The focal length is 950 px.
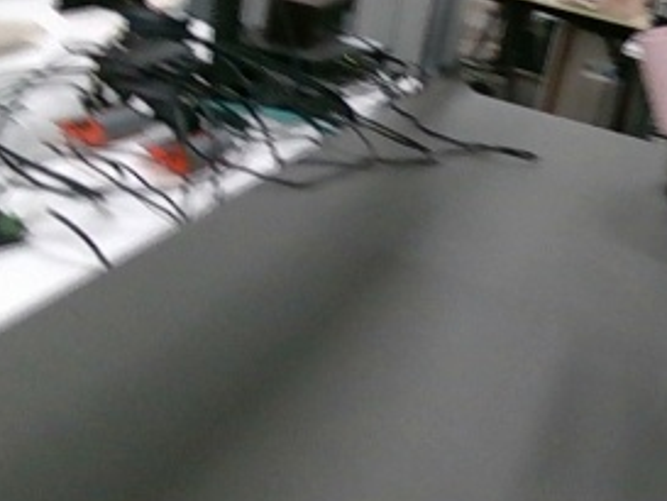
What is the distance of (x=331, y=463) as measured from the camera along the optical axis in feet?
2.054

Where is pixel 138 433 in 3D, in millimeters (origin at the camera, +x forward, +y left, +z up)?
(631, 120, -115)

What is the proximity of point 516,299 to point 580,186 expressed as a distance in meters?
0.397

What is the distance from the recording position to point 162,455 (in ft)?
2.012

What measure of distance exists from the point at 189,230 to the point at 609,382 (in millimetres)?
414

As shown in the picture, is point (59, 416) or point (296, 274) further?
point (296, 274)

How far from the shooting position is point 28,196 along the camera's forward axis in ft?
3.116

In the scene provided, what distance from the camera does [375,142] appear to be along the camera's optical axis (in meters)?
1.247

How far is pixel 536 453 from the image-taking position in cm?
66.0

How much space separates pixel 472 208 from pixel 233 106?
0.335 m

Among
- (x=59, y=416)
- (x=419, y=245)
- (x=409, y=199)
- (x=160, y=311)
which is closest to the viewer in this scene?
(x=59, y=416)

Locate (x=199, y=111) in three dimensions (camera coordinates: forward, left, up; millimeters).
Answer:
(1175, 156, 167)

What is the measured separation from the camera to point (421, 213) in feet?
3.463

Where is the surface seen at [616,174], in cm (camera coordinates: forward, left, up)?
(130.6, -40.3, 10.8)

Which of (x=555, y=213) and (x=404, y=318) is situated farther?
(x=555, y=213)

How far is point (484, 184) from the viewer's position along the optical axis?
1179 millimetres

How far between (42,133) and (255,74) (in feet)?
0.993

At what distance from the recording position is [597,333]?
84.1 cm

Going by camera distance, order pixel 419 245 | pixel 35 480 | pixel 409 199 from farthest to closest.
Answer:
pixel 409 199
pixel 419 245
pixel 35 480

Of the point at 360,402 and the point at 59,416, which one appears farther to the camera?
the point at 360,402

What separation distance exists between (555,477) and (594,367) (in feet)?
0.557

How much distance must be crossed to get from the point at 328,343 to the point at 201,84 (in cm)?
56.7

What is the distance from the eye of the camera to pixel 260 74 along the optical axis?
1289 millimetres
